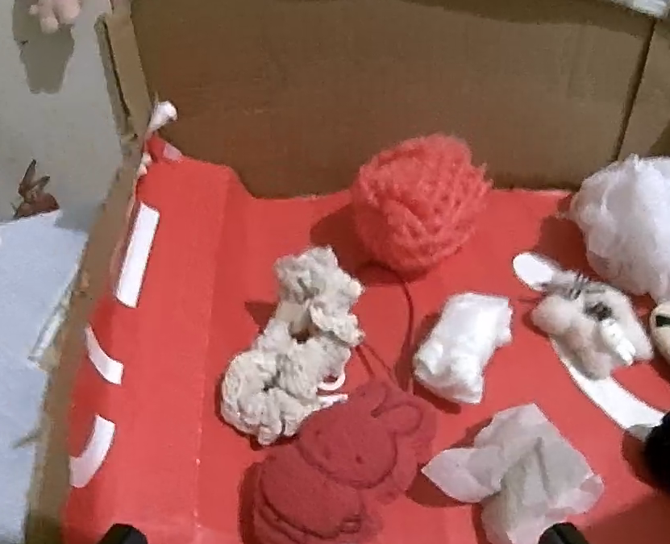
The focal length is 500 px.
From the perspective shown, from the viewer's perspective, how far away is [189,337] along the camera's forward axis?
0.189 meters

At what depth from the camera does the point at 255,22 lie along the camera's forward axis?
224 mm

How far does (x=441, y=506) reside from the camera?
15.6 cm

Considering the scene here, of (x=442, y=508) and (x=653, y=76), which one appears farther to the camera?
(x=653, y=76)

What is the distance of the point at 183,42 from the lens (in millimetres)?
224

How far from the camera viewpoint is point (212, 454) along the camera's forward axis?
16.2 cm

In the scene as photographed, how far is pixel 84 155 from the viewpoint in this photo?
3.733 ft

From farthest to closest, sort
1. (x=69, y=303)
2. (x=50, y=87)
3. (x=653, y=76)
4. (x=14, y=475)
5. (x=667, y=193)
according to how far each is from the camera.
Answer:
(x=50, y=87), (x=653, y=76), (x=667, y=193), (x=14, y=475), (x=69, y=303)

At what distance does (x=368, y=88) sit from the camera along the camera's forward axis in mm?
255

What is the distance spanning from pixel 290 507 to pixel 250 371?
0.178 ft

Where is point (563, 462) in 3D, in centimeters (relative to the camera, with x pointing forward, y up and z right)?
(15.2, -6.4, 8.2)

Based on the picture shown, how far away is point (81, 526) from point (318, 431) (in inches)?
3.11

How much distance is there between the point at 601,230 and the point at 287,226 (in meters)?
0.169

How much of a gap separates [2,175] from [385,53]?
4.160 ft

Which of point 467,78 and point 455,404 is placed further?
point 467,78

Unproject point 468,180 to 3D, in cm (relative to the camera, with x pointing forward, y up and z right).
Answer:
(23.6, 4.7, 6.4)

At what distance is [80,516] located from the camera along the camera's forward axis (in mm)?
112

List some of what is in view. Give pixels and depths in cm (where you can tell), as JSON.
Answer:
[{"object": "cream scrunchie", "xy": [293, 346], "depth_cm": 18.5}, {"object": "white mesh pouf", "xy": [652, 230]}, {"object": "cardboard box", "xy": [340, 72], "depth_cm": 24.8}, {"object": "coral foam net", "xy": [418, 205]}, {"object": "crumpled tissue", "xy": [518, 474], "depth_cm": 14.8}]
